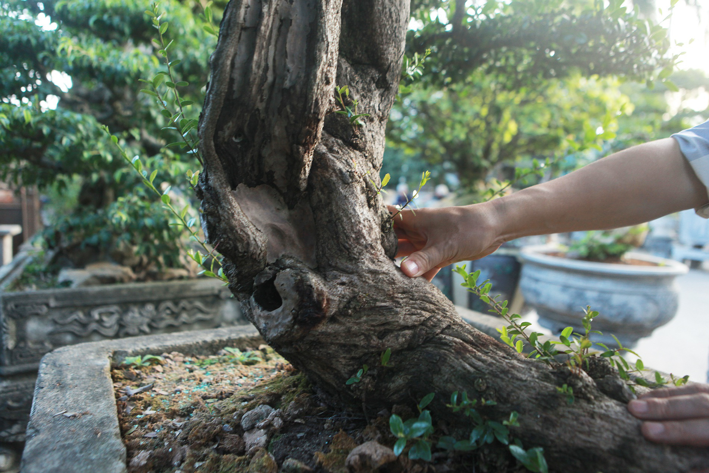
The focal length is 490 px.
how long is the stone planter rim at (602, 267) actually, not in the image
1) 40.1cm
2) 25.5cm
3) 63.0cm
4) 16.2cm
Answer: 3) 63.0cm
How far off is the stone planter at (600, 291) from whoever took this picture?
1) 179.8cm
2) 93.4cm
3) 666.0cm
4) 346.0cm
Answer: 1) 179.8cm
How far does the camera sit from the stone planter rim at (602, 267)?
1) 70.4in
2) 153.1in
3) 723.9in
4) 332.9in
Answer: 1) 70.4in
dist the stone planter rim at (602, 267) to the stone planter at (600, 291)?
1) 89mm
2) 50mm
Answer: 1) 89mm
